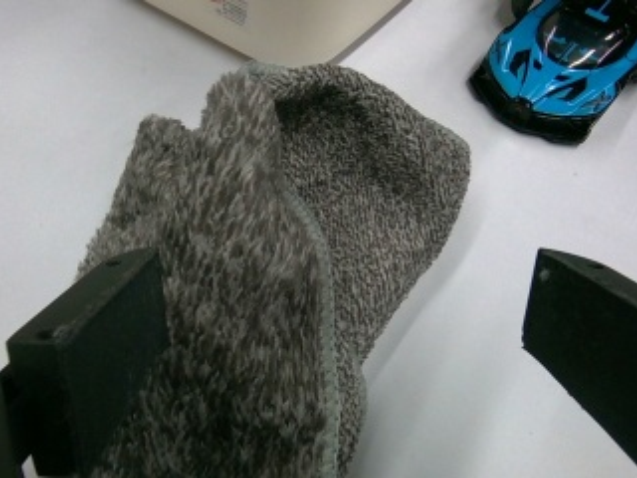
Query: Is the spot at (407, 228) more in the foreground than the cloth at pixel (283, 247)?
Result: No.
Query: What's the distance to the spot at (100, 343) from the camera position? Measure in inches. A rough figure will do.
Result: 3 in.
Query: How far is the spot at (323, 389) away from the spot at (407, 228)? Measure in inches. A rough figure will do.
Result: 3 in.
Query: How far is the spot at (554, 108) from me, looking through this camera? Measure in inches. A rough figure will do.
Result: 8 in.
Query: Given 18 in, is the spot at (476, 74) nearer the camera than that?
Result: Yes.
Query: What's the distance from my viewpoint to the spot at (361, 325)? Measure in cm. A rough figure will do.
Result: 15 cm.
